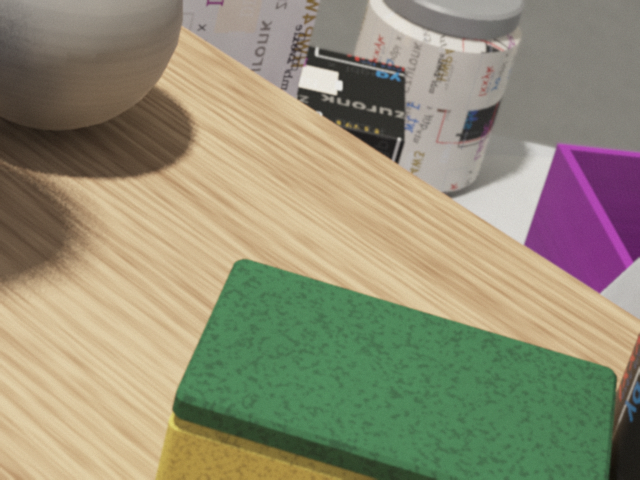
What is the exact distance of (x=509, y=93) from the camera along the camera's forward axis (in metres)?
2.940

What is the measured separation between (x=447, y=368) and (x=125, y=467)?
7.2 centimetres

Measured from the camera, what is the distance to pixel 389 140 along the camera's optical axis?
2.898ft

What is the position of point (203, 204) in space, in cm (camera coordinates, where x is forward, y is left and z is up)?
(50.6, 3.1, 0.9)

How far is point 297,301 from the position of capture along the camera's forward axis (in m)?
0.404

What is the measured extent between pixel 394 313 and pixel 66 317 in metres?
0.085

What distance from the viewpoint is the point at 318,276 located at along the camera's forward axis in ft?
1.604

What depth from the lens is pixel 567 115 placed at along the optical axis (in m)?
2.921

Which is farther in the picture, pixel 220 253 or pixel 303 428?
pixel 220 253

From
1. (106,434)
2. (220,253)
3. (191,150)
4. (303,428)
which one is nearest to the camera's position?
(303,428)

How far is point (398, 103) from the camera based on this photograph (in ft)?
2.995

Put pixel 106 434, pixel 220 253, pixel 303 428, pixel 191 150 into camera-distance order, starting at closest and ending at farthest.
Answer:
pixel 303 428
pixel 106 434
pixel 220 253
pixel 191 150

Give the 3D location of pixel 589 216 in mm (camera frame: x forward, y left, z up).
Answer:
(865, -121, 11)

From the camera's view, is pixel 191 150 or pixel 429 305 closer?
pixel 429 305

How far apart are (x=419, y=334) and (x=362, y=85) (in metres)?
0.525

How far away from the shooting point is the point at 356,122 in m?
0.887

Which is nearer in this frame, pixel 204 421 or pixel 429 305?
pixel 204 421

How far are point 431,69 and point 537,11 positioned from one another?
2.236 meters

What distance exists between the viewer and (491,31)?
103.5 cm

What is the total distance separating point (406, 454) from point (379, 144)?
1.720 ft

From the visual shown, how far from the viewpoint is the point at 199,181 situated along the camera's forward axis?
1.691 feet

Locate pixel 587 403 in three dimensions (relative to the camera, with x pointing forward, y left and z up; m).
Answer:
(0.396, -0.055, -0.034)
